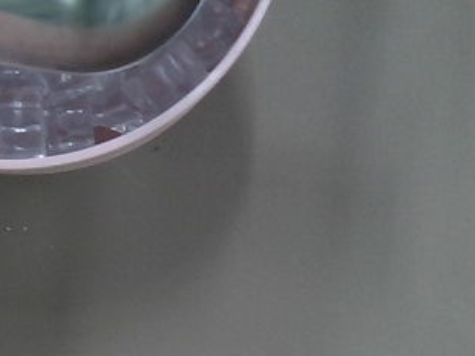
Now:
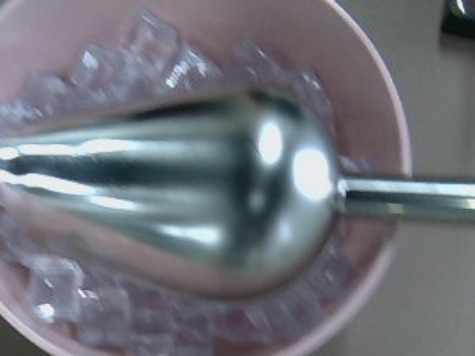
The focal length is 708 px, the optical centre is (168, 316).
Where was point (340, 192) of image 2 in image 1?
out of view
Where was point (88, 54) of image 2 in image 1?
out of view
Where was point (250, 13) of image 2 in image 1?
out of view
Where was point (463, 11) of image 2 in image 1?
out of view
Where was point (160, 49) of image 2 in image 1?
out of view
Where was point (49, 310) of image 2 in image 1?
out of view
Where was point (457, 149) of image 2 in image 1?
out of view
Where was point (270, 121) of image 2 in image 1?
out of view
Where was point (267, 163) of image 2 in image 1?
out of view
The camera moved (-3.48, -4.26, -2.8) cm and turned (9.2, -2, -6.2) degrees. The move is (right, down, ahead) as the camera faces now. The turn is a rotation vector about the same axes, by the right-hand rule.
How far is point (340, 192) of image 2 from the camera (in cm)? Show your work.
Same point in image 1: out of view, so can't triangulate
Depth ≈ 27.6 cm
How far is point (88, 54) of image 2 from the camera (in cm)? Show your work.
Same point in image 1: out of view, so can't triangulate
Depth ≈ 34.4 cm
